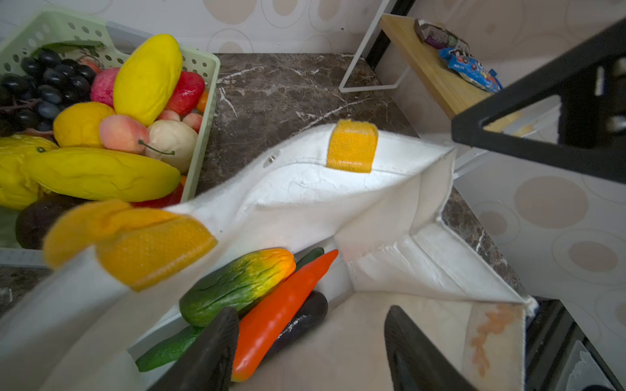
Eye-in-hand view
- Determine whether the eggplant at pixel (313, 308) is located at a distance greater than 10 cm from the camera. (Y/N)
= Y.
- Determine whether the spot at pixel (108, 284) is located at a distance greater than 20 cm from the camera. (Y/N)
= N.
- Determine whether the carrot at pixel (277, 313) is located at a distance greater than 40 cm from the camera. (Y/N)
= N.
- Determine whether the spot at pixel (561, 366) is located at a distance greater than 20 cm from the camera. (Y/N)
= Y.
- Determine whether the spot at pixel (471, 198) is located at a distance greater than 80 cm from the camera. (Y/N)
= N.
